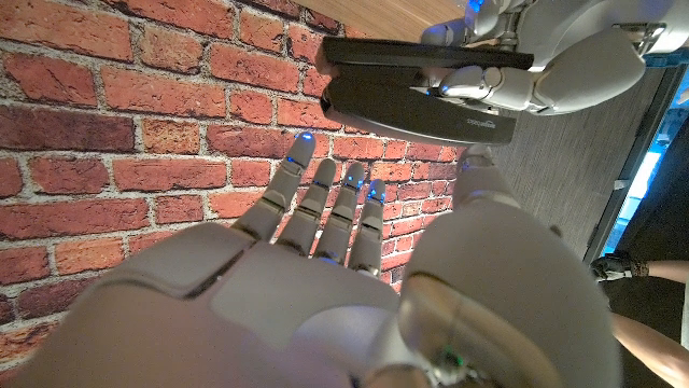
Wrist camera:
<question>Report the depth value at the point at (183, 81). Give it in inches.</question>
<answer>~17.5in</answer>
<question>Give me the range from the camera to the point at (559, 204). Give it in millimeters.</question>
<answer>~1517mm</answer>
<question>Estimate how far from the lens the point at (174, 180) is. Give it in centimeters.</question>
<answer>~48.1cm</answer>
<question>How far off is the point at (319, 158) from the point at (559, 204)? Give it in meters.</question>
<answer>~1.668m</answer>
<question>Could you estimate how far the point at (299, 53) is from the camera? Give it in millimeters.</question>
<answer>~542mm</answer>
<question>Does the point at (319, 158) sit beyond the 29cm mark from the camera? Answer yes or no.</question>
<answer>yes</answer>
